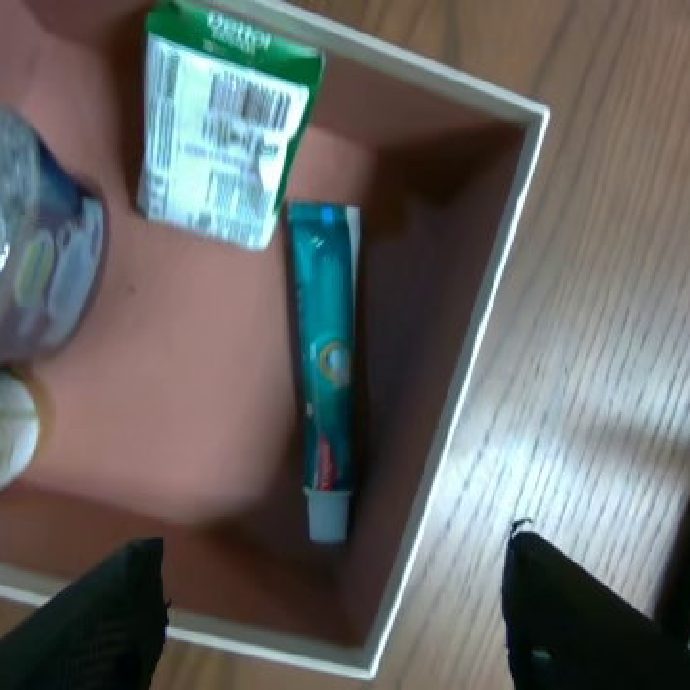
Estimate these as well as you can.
pre-approach fingertip alignment for the teal toothpaste tube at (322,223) - right by 0.1 centimetres / up by 0.1 centimetres
the teal toothpaste tube forward separation from fingertips along the gripper's pointing direction - 19.7 centimetres
